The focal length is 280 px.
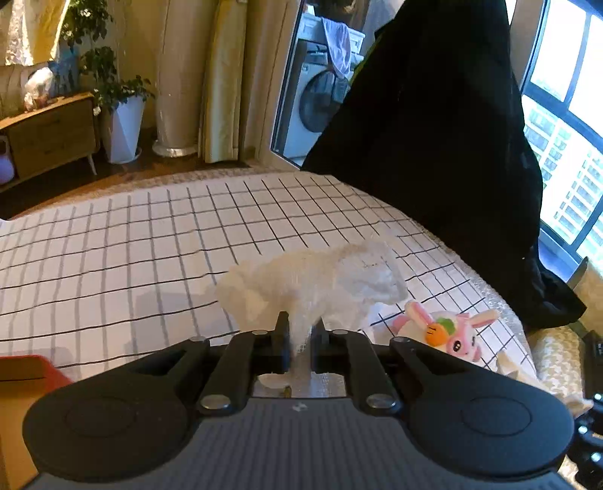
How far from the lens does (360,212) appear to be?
544 millimetres

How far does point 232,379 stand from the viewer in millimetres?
68

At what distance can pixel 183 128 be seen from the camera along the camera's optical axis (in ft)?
4.712

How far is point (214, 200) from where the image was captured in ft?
1.569

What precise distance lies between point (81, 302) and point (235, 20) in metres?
1.419

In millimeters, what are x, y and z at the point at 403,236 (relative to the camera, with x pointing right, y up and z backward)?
(201, 28, -512)

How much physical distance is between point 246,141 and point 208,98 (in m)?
0.354

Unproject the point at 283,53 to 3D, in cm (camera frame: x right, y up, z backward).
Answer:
(-7.5, 102.0, -119.6)

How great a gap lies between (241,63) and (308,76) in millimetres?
444

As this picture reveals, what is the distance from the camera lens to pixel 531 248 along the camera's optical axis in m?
0.578

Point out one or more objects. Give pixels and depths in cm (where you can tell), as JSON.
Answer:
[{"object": "white lacy cloth", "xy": [312, 282]}, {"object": "pink-and-white plush rabbit", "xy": [448, 328], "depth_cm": 24.7}, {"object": "window", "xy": [565, 113]}, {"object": "white pot", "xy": [124, 128], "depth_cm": 123.3}, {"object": "bed", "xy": [113, 245], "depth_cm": 35.4}]

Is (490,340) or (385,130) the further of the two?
(385,130)

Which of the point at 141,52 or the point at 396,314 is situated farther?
the point at 141,52

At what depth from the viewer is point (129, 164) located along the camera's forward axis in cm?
139.1

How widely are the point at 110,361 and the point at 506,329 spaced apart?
585mm

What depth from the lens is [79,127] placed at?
3.321 feet

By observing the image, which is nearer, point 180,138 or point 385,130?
point 385,130

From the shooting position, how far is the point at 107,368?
229 mm
